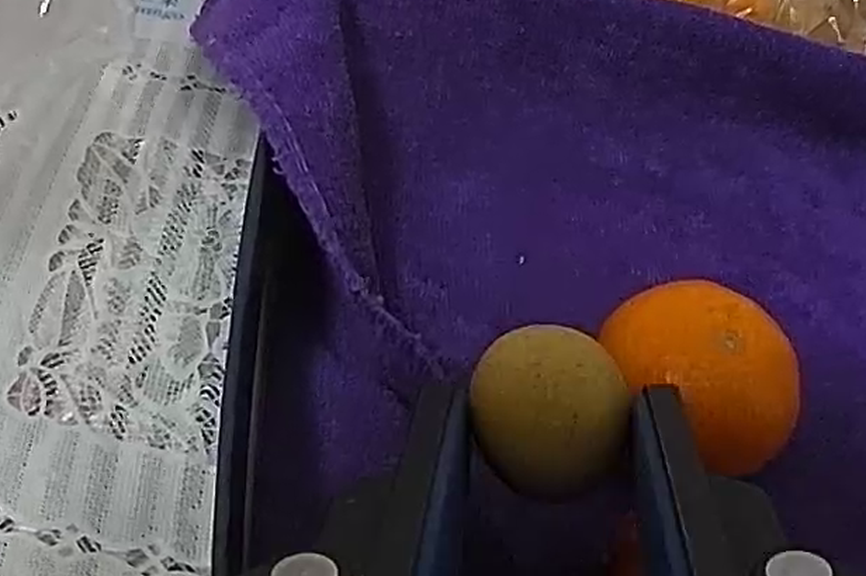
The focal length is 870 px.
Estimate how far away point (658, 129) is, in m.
0.238
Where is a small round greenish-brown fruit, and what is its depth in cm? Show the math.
Pixel: (548, 396)
Edges: (530, 327), (571, 493)
Apparent span = √((571 - 530)² + (493 - 327)²) = 171 px
Physical span ≈ 2.3 cm
Distance = focal length × physical span / apparent span = 870 × 2.3 / 171 = 11.7 cm
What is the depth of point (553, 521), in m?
0.145
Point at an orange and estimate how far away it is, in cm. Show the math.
Pixel: (705, 340)
Edges: (642, 292), (787, 440)
Apparent span = √((787 - 642)² + (440 - 292)²) = 207 px
Physical span ≈ 3.9 cm
Distance = focal length × physical span / apparent span = 870 × 3.9 / 207 = 16.4 cm
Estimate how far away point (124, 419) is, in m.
0.135
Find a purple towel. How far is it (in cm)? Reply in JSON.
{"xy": [502, 144], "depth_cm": 21.3}
